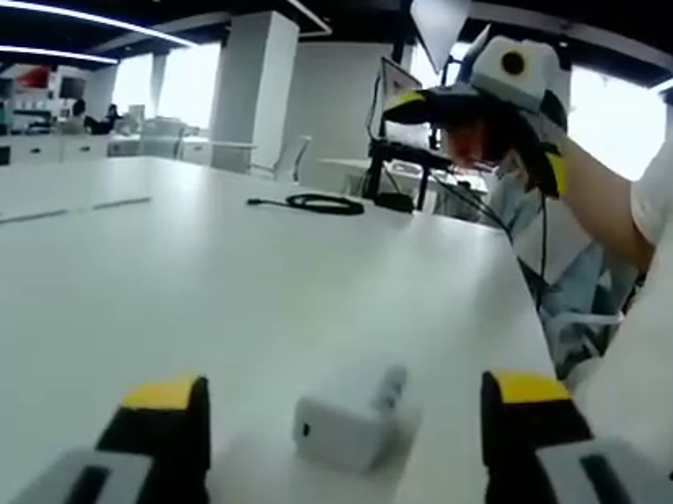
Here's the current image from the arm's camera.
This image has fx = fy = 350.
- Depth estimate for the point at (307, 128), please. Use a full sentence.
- The estimated depth of the point at (307, 128) from the camera is 4.90 meters.
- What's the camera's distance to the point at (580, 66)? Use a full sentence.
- In this image, the depth of the point at (580, 66) is roughly 3.25 meters.
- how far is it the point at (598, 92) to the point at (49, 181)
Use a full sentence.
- The distance of the point at (598, 92) from the point at (49, 181) is about 5.34 meters.
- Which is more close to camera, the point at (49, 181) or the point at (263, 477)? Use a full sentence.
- Measured from the camera, the closer of the point at (49, 181) and the point at (263, 477) is the point at (263, 477).
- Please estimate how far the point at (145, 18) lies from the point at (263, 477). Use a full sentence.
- The distance of the point at (145, 18) from the point at (263, 477) is about 6.31 meters.
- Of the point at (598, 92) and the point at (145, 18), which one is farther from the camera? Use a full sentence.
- Measured from the camera, the farther of the point at (145, 18) and the point at (598, 92) is the point at (145, 18).
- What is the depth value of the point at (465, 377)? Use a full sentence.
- The distance between the lens and the point at (465, 377) is 0.20 meters.
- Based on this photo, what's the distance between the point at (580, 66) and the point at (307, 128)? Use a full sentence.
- The point at (580, 66) and the point at (307, 128) sit about 4.16 meters from each other.
